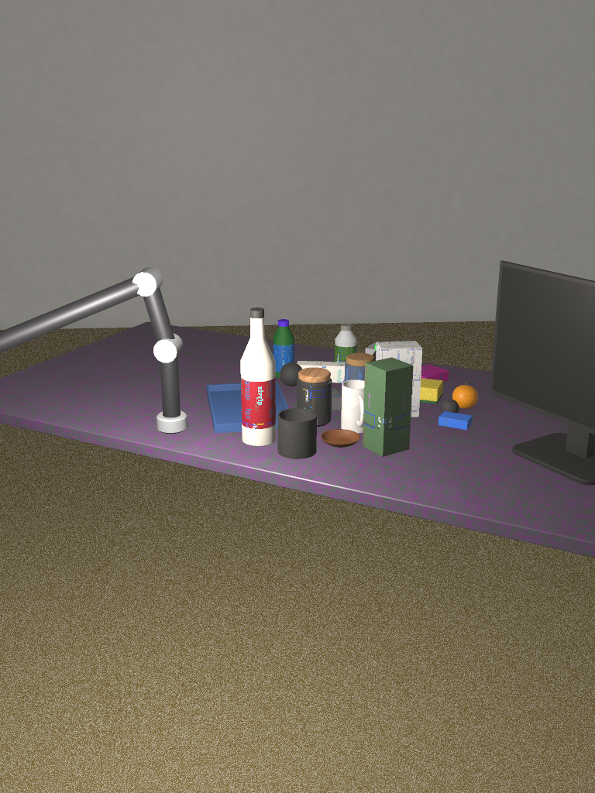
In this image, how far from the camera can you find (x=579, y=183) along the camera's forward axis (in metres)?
5.43

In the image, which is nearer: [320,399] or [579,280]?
[579,280]

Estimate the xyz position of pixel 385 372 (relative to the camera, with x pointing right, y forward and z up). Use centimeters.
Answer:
(18.3, 182.3, 4.9)

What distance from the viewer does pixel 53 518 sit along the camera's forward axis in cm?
313.2

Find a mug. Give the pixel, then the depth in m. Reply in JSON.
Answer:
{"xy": [297, 433], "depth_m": 1.856}

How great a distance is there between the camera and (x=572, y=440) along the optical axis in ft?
6.15

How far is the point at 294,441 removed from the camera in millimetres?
1863

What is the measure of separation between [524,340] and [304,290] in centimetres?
368.4

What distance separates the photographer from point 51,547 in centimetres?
293.6

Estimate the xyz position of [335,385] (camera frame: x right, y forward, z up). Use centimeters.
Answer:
(10.0, 232.9, 3.0)

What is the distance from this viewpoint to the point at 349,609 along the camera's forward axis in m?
2.60

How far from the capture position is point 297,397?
2.05 meters

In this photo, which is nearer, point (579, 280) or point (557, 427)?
point (579, 280)

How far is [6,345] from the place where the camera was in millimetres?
1846

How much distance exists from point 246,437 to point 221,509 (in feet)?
4.28

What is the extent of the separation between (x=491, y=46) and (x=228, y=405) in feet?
12.56

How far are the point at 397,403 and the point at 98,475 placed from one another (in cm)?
191.3

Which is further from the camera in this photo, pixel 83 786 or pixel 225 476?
pixel 225 476
